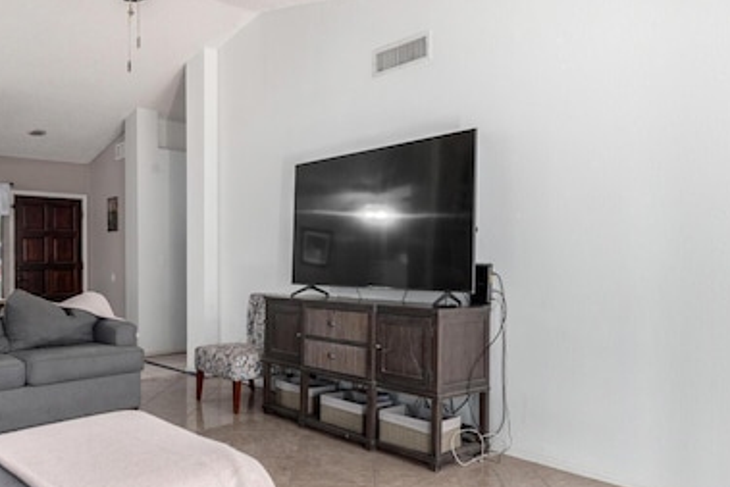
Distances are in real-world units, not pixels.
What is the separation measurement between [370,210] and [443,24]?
1.19 meters

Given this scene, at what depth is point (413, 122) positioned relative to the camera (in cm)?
396

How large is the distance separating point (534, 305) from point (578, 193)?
618 mm

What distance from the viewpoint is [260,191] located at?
16.7ft

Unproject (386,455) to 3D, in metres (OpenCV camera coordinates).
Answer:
(0.11, 1.19, 3.40)

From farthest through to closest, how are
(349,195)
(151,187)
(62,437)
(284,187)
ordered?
1. (151,187)
2. (284,187)
3. (349,195)
4. (62,437)

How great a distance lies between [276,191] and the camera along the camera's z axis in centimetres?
497

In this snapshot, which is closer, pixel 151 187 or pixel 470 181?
pixel 470 181

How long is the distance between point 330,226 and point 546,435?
1.82m

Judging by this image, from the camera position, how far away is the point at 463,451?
335 centimetres

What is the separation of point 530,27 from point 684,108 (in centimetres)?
94

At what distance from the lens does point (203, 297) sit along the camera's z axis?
5.39 meters

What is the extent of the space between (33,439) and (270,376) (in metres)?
2.41

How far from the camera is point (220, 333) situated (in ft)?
18.0

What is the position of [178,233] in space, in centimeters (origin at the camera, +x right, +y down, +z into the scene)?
(-210, -11, 667)

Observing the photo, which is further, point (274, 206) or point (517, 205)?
point (274, 206)

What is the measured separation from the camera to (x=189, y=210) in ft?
18.3

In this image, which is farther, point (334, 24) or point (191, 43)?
point (191, 43)

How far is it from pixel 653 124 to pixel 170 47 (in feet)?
13.4

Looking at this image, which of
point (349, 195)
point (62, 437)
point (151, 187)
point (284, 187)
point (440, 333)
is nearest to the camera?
point (62, 437)

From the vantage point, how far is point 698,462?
9.29ft

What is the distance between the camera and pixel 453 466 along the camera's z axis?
3239 millimetres

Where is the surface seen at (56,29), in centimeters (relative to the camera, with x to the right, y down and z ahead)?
(-251, -173, 483)
